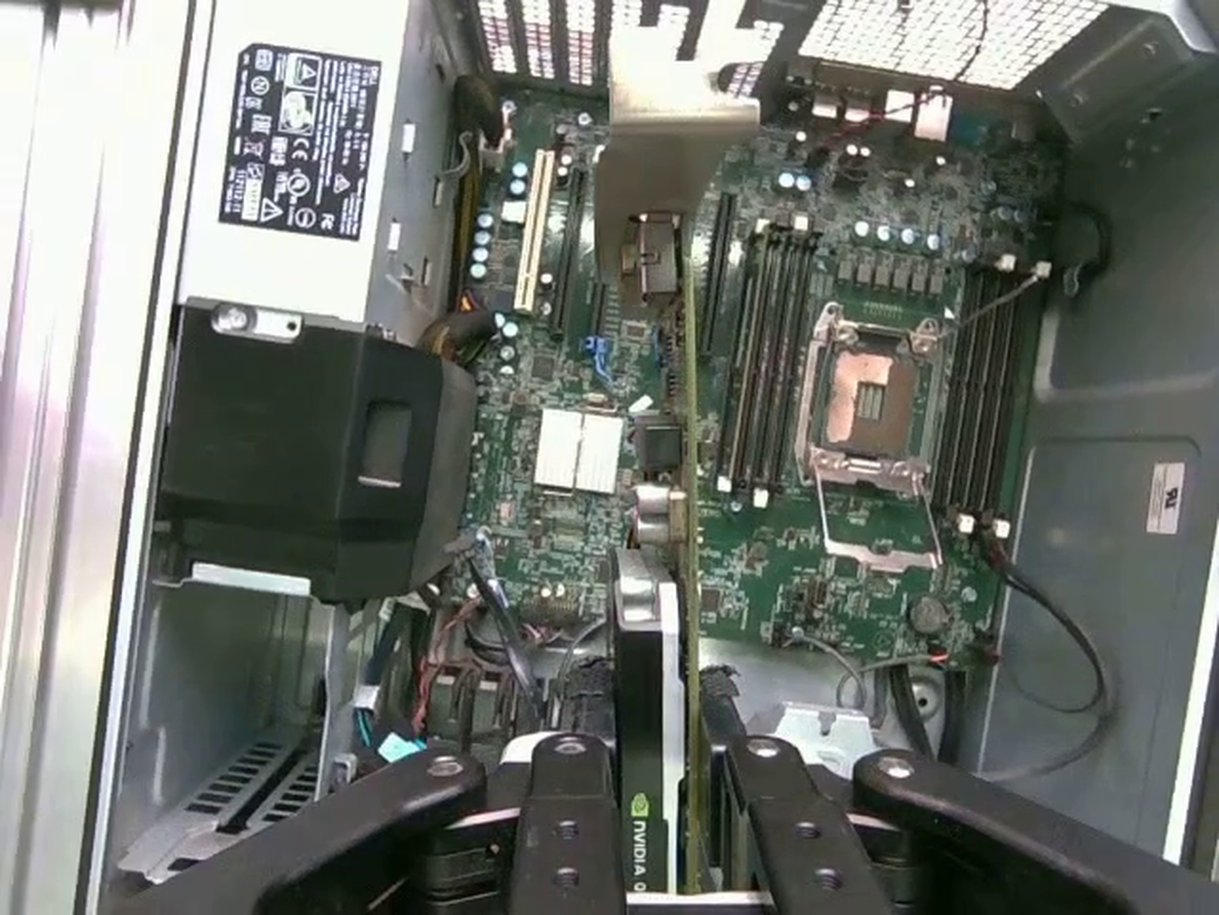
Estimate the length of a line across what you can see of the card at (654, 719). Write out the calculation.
Physical size: about 1.2 cm
Edge pixels: (613, 722), (684, 718)
Size in the image = sqrt((684 - 613)^2 + (722 - 718)^2) = 71 px
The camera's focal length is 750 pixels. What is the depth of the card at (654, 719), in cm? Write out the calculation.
Depth = focal length * physical size / size in the image = 750 * 1.2 / 71 = 12.7 cm
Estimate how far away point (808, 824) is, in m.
0.085
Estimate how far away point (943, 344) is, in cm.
42.1
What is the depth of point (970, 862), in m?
0.089
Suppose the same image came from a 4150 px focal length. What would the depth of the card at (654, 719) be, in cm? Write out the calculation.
Depth = focal length * physical size / size in the image = 4150 * 1.2 / 71 = 70.1 cm
